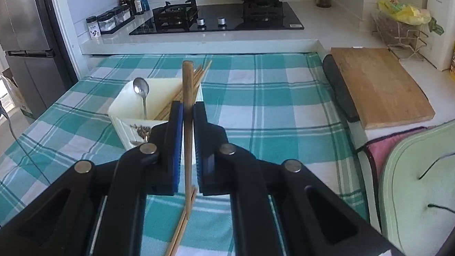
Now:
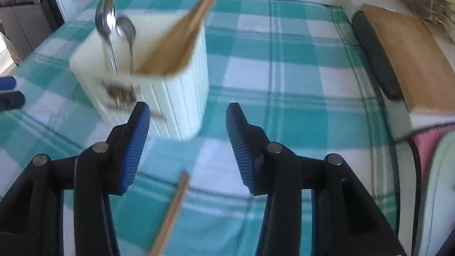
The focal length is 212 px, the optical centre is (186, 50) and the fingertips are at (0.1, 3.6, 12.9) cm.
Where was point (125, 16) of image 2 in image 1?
[140, 77]
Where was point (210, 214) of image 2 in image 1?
[213, 212]
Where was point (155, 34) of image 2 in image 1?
[163, 92]
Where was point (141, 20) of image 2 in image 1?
[152, 81]
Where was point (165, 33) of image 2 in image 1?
[171, 91]
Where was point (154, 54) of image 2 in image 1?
[165, 107]
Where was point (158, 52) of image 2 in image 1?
[167, 105]
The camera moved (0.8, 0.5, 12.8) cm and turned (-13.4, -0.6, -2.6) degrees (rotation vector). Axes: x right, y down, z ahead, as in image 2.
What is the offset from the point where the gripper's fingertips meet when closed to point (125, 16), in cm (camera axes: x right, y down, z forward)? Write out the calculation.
Same point in image 1: (140, 77)
Lens distortion: too large to triangulate
Depth: about 31.5 cm
Right of the camera: about -9.4 cm
Down from the camera: about -5.3 cm
Offset = (right, down, depth) - fingertips = (-9.4, -5.3, 31.5) - (0.1, 3.6, 12.9) = (-9.5, -8.9, 18.6) cm
Between the fingers? no
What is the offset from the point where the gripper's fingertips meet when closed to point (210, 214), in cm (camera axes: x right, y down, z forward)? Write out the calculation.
Same point in image 1: (213, 212)
Lens distortion: too large to triangulate
Depth: about 18.9 cm
Right of the camera: about 2.8 cm
Down from the camera: about 18.8 cm
Offset = (right, down, depth) - fingertips = (2.8, 18.8, 18.9) - (0.1, 3.6, 12.9) = (2.7, 15.2, 6.0) cm
Between the fingers? no
